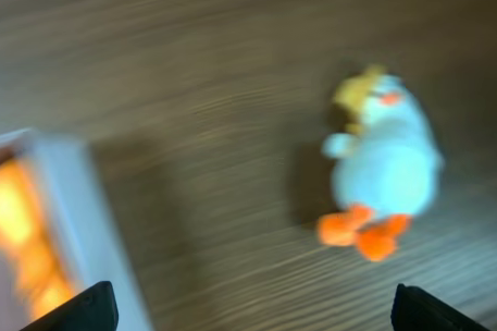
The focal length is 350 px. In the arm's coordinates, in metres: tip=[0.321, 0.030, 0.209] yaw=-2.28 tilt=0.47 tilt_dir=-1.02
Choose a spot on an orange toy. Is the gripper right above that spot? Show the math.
Orange toy: at (7, 204)
Where the gripper would land: (226, 212)
Error right in the picture ≈ -0.149 m
Error up in the picture ≈ 0.014 m
Picture right, in the arm's axes = (cos(yaw), sin(yaw)) = (cos(-2.28), sin(-2.28)) = (-0.651, -0.759)
Picture up, in the arm's axes = (-sin(yaw), cos(yaw)) = (0.759, -0.651)
Move = error right · picture right + error up · picture up = -0.149 · (-0.651, -0.759) + 0.014 · (0.759, -0.651) = (0.108, 0.104) m
Goal = tip + move = (0.321, 0.030) + (0.108, 0.104) = (0.429, 0.134) m
Length of the move = √(0.108² + 0.104²) = 0.150 m
Lined up (within 0.02 m)? 0.150 ≥ 0.02, so no
